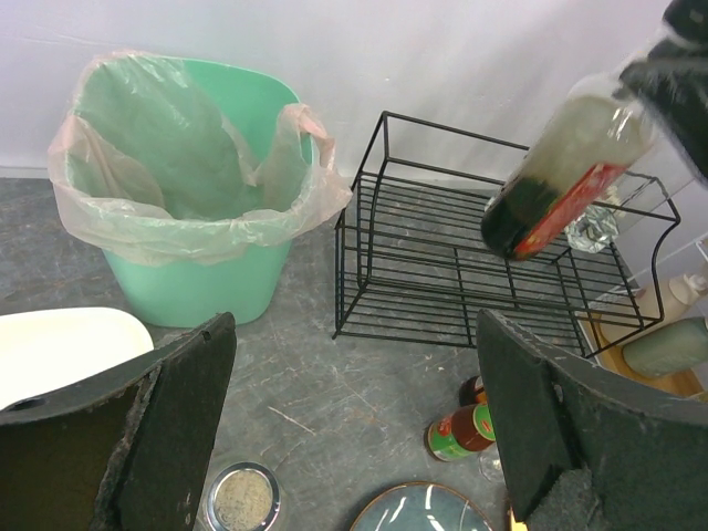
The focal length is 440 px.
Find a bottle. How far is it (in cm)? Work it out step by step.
Position in the image: (462, 434)
Edges: (453, 414), (468, 455)
Apparent size = √((468 - 453)² + (455 - 414)²) = 44 px
Real size ≈ 4.9 cm
Depth = focal length · real size / apparent size = 440 · 4.9 / 44 = 49.0 cm
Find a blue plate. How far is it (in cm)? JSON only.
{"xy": [414, 506], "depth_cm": 53.4}
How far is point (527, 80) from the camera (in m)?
0.710
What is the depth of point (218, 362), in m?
0.130
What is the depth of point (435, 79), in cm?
67.0
